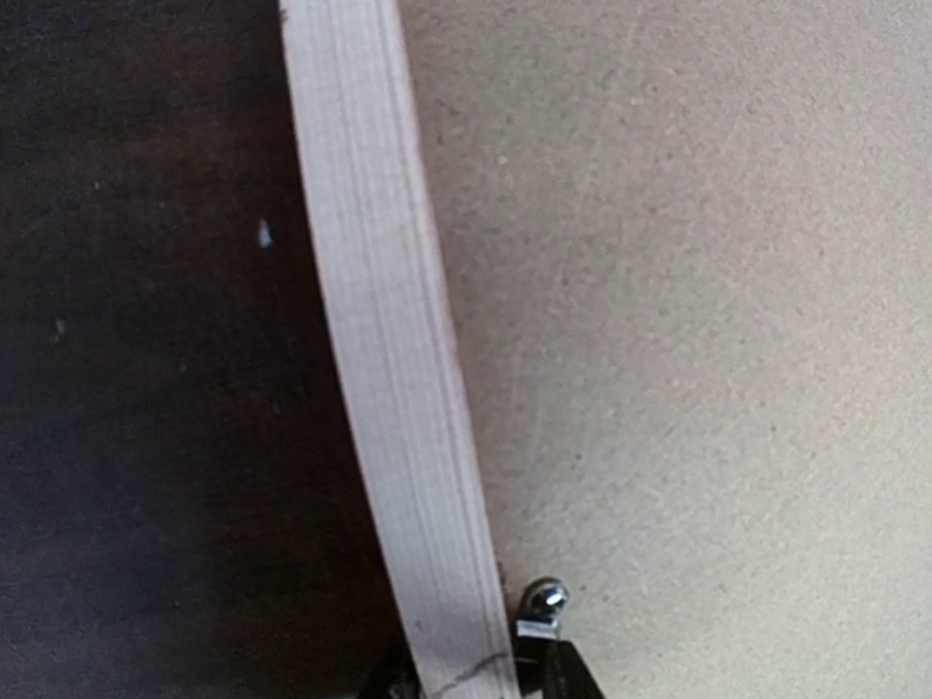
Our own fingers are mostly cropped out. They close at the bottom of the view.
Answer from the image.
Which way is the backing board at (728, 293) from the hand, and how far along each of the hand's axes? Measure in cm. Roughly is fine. Right 4 cm, up 6 cm and forward 2 cm
